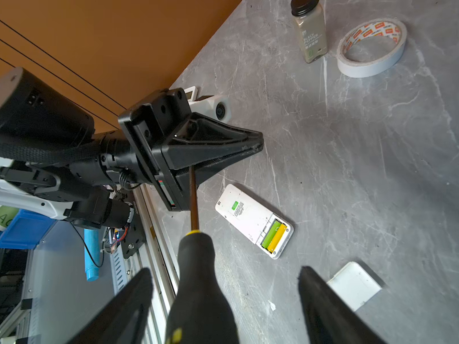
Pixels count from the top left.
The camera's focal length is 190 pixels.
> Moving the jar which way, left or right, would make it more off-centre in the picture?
right
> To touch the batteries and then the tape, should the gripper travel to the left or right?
right
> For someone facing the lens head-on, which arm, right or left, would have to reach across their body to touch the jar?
right
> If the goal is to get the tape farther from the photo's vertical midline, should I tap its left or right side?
left
